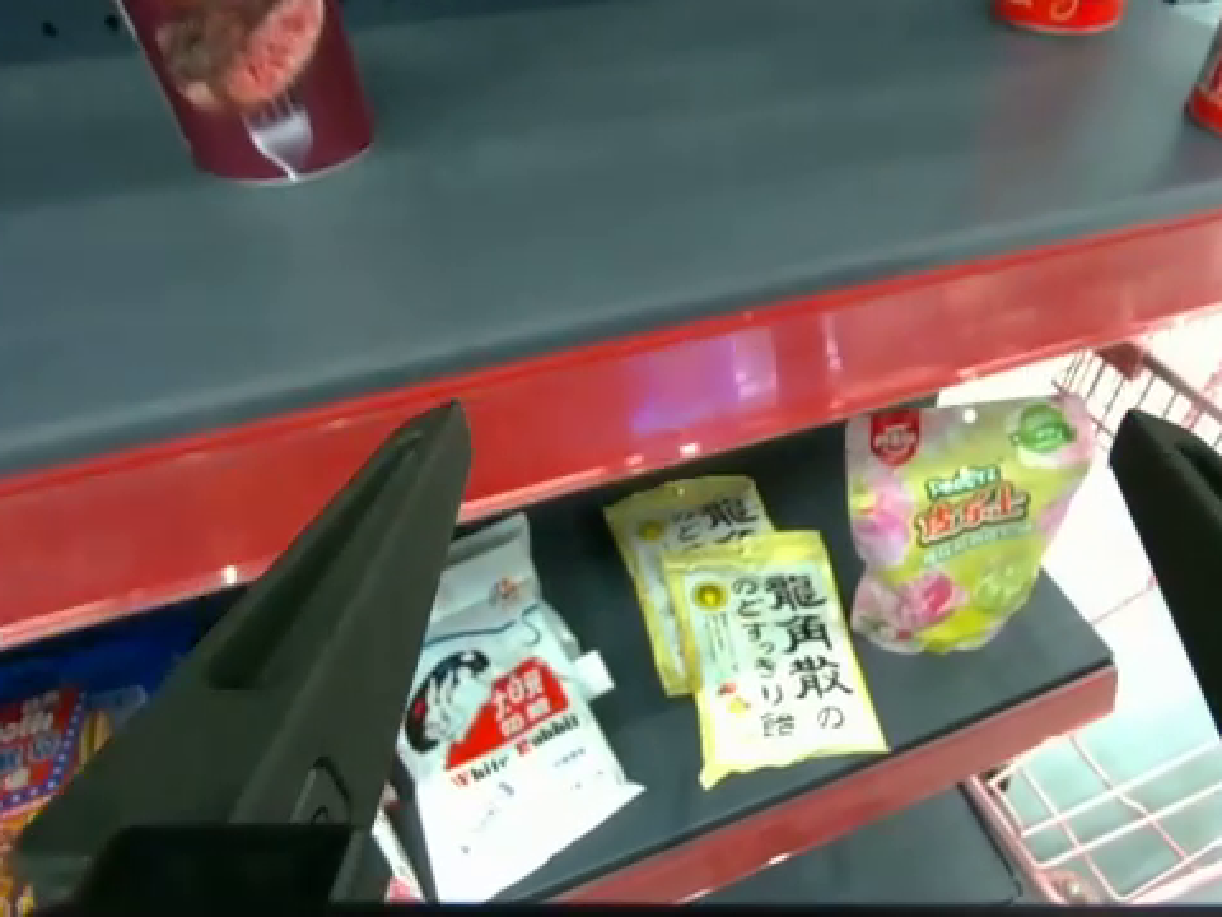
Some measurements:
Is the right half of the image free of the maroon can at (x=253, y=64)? Yes.
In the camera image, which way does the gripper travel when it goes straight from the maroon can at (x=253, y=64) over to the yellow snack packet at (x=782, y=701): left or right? Right.
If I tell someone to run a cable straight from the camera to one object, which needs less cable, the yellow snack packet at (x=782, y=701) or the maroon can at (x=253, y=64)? The maroon can.
